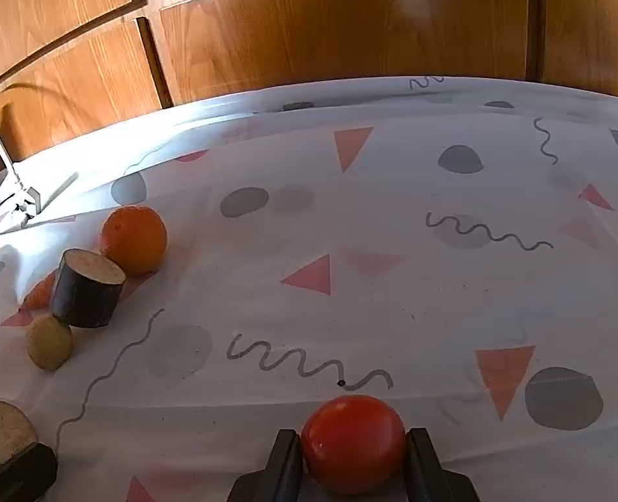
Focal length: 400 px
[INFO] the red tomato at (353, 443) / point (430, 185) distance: 17.2cm
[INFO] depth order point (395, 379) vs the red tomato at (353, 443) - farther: point (395, 379)
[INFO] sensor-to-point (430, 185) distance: 23.1cm
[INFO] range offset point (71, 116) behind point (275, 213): 18.1cm
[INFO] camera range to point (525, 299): 14.9cm
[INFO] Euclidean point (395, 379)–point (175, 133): 34.5cm
